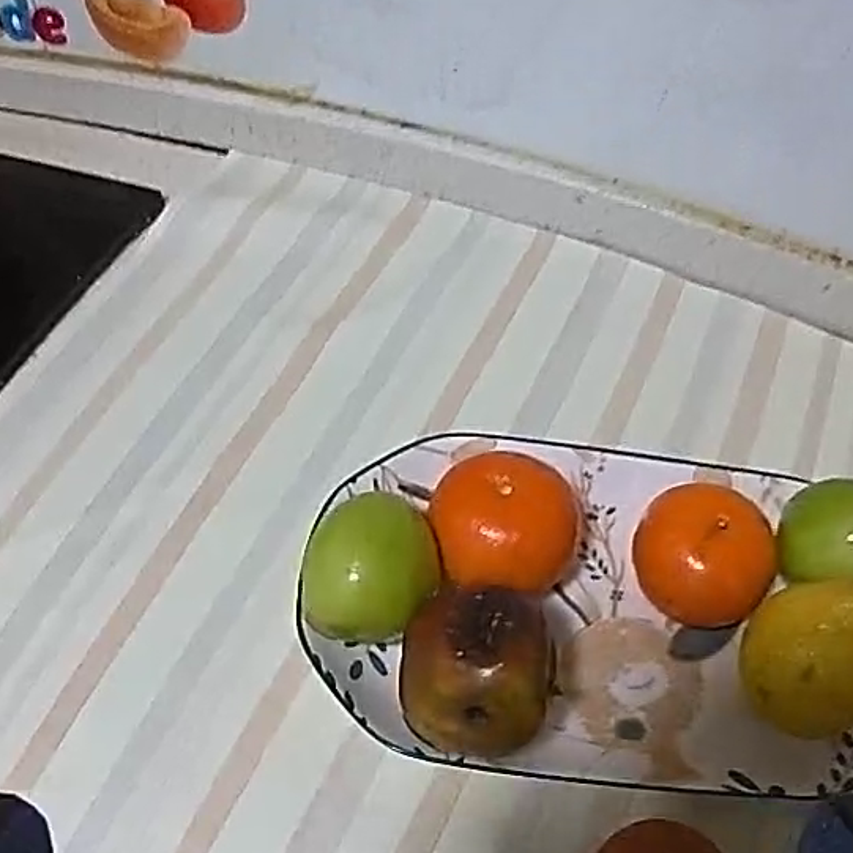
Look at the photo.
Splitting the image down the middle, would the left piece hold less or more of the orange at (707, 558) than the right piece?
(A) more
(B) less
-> B
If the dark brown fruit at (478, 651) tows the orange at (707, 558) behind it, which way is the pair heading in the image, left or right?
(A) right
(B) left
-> B
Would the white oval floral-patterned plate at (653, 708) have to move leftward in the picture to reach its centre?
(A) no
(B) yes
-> B
